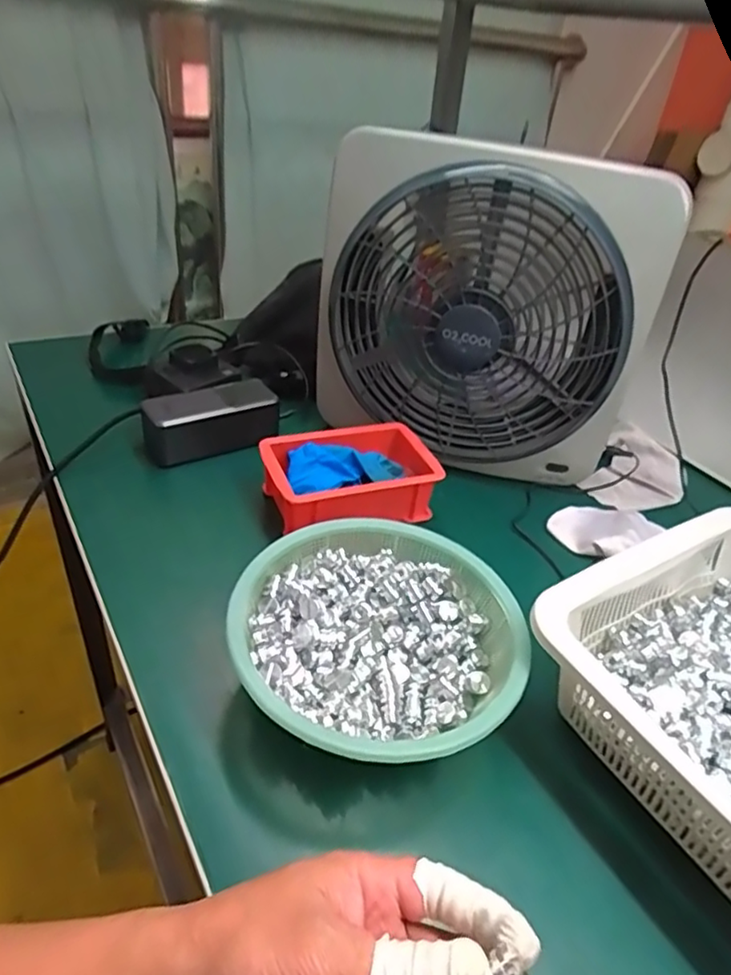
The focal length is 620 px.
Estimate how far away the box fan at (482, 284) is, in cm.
57.3
